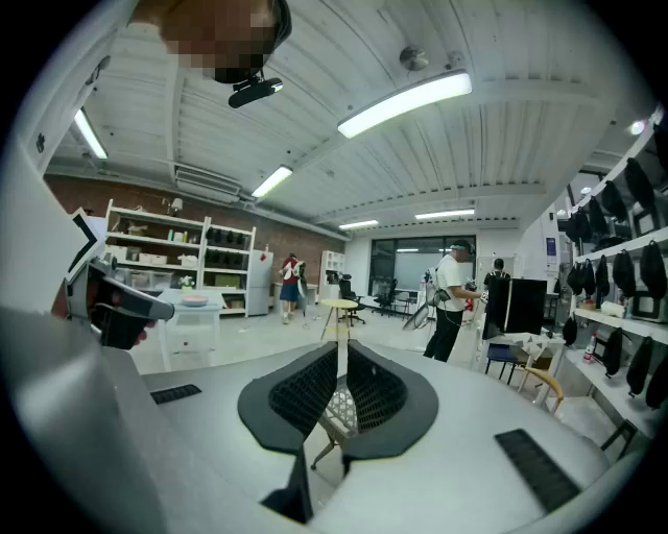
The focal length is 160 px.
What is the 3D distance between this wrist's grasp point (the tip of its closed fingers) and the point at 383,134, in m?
2.326

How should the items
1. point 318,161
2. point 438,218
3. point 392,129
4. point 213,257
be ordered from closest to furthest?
point 392,129, point 318,161, point 213,257, point 438,218

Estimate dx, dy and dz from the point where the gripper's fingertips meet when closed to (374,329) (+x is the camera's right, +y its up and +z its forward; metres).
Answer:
(0.782, -1.361, 3.253)

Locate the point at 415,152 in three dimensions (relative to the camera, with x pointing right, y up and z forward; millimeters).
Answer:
(1068, 1596, 1799)

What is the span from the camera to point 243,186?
2.952 meters

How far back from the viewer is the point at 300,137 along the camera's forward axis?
1739 mm

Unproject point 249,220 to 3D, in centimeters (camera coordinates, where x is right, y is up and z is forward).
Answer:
(-234.7, 119.9, 370.8)

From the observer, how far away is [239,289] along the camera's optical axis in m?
3.176

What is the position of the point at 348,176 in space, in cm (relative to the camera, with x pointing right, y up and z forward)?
(15.3, 164.0, 264.8)

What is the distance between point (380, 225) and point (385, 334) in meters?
3.640

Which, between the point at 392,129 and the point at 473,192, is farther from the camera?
the point at 473,192

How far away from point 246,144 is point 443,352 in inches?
144.91

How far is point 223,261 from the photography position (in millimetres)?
2802

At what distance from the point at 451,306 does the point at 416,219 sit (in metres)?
3.538

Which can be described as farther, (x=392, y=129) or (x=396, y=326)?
(x=396, y=326)

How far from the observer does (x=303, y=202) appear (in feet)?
12.732

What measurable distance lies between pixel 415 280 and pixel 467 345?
2735 mm

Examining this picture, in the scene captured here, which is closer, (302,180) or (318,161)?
(318,161)

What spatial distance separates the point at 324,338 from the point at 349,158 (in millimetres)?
3011

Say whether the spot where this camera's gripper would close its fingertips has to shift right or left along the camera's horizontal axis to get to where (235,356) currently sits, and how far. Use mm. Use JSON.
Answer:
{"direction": "left", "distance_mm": 1364}

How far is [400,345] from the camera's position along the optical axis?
8.185 ft

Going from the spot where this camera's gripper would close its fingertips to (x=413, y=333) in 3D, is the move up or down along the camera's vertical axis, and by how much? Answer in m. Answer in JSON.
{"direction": "down", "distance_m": 1.418}

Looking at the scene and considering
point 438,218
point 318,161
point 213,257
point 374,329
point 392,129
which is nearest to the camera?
point 392,129

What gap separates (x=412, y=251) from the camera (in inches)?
192.50

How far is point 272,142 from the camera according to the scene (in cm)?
180.6

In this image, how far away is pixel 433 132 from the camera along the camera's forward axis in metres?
1.383

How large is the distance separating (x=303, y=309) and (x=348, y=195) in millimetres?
3252
